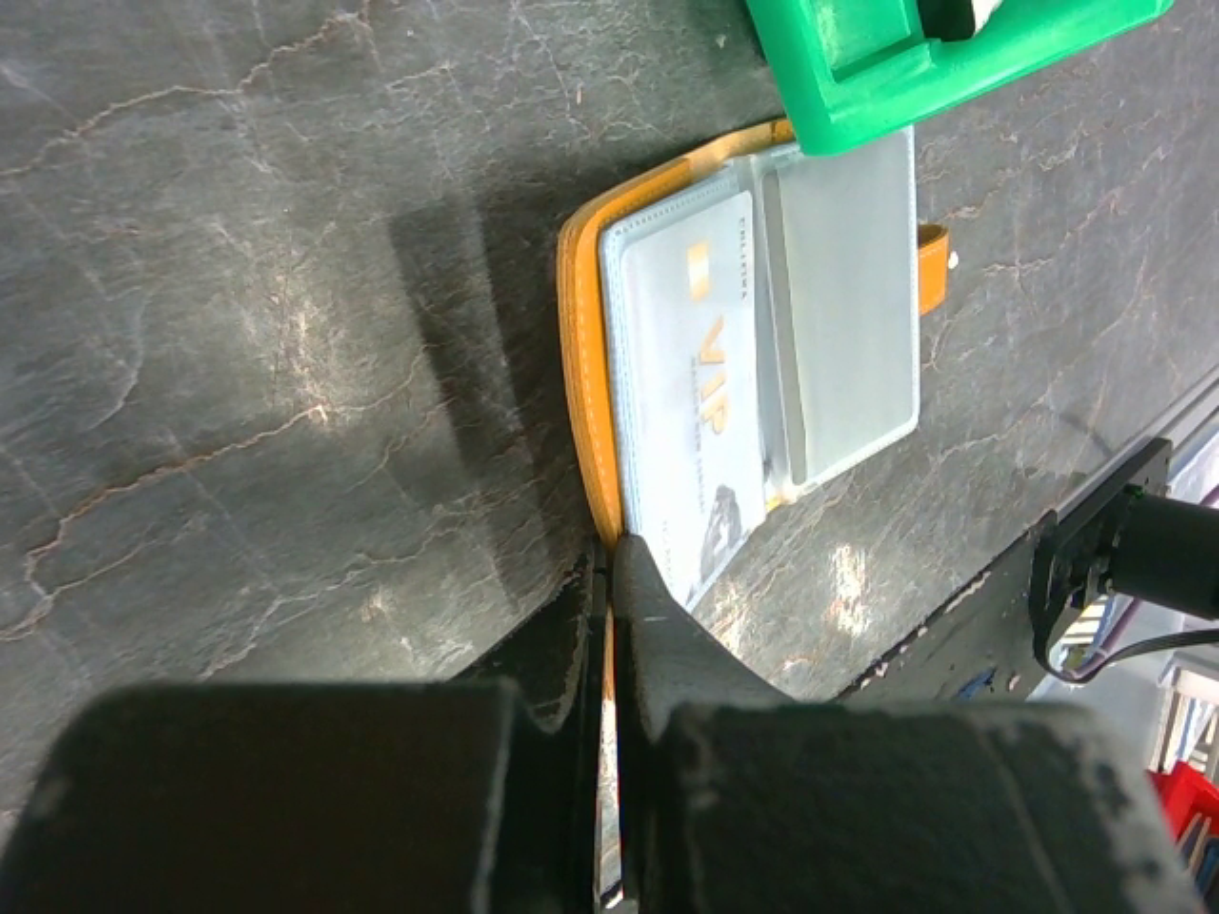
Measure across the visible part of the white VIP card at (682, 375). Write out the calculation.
Actual size ≈ 9.1 cm
Endpoints: (675, 198), (693, 601)
Size in the image = √((693 - 675)² + (601 - 198)²) = 403 px
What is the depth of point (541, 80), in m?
0.143
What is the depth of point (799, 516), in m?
0.237
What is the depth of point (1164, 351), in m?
0.477
